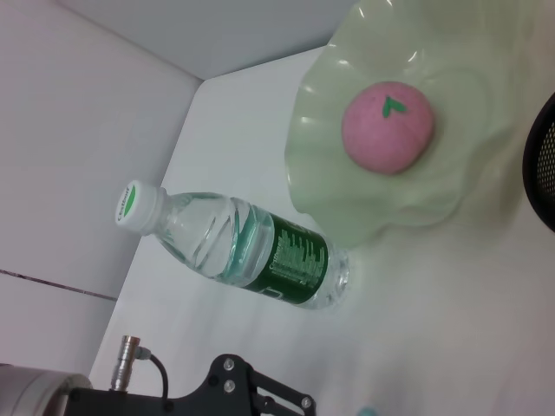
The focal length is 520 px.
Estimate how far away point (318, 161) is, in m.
0.427
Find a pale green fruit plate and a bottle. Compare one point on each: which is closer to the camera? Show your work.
Pale green fruit plate: pixel (455, 49), depth ≈ 40.0 cm
Bottle: pixel (238, 244), depth ≈ 34.9 cm
Depths: 34.9 < 40.0
Answer: bottle
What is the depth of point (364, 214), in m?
0.376
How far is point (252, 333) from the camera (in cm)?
48.0
